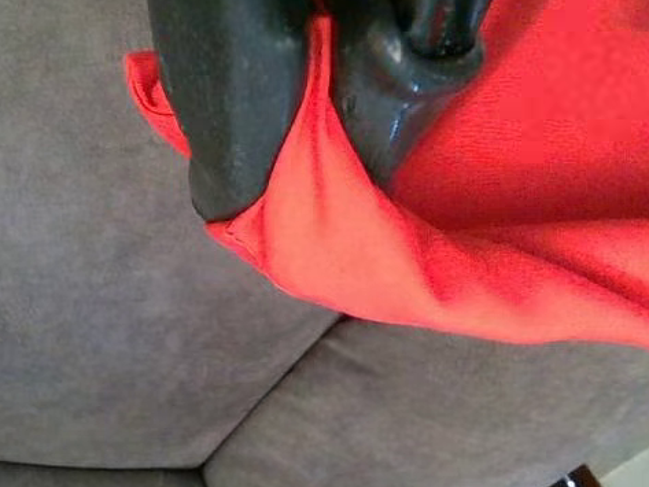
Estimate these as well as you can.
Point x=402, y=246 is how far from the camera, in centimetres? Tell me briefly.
The z-distance from the camera to point x=402, y=246 is 6.2 centimetres.
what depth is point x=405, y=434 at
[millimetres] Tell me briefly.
Looking through the camera, point x=405, y=434 is about 464 millimetres away.
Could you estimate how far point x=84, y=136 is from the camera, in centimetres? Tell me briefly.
From the viewpoint of this photo, point x=84, y=136 is 31.9 centimetres away.
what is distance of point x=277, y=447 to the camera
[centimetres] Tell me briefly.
In this image, the depth of point x=277, y=447 is roughly 54.1 centimetres.
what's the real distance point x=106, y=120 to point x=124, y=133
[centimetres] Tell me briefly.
Straight-line distance, point x=106, y=120 to point x=124, y=133: 1.3 centimetres.
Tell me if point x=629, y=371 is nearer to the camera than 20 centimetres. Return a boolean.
false
